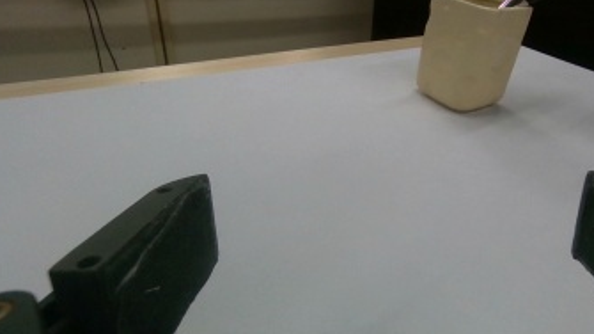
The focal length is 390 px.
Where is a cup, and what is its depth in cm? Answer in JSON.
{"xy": [474, 31], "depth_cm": 36.3}
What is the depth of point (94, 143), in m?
0.293
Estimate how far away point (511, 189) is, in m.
0.305
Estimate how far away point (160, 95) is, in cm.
37.0
